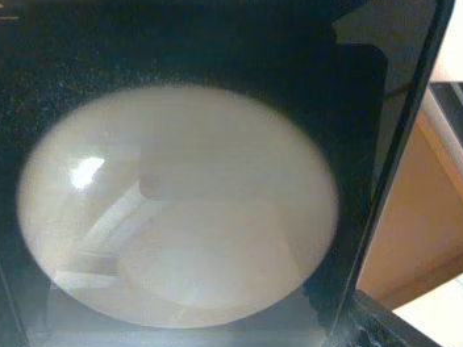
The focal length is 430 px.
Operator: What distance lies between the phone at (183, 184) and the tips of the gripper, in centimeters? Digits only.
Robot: 3.8
